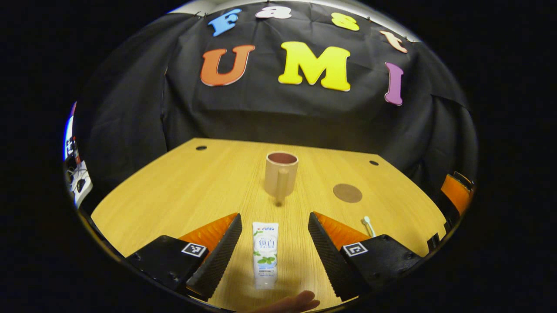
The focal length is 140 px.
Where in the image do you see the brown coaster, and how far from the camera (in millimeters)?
(347, 192), 336 millimeters

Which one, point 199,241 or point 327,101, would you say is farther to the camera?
point 327,101

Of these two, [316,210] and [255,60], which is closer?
[316,210]

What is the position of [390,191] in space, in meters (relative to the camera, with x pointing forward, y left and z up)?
(0.332, -0.372, -0.119)

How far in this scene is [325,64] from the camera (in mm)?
466

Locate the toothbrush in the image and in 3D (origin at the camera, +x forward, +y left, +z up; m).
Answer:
(367,222), at (0.219, -0.193, -0.151)

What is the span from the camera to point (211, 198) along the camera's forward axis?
28.4 cm

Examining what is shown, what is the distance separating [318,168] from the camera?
0.47 metres

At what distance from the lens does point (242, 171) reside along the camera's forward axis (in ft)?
1.36

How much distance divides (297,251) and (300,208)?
11.7 cm

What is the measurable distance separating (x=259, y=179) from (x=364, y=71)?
750 millimetres

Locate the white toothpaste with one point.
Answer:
(266, 255)

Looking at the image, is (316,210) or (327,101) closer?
(316,210)

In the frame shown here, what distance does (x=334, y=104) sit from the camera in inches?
21.73

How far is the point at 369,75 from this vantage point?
1.478 ft

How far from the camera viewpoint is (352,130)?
61.3cm

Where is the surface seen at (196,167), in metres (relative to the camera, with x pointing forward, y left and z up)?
(0.405, 0.265, -0.028)

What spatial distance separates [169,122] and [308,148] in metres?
0.81

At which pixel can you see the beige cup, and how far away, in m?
[280, 174], 0.269 m

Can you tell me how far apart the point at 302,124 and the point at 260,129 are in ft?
0.65

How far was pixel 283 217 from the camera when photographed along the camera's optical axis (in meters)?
0.26
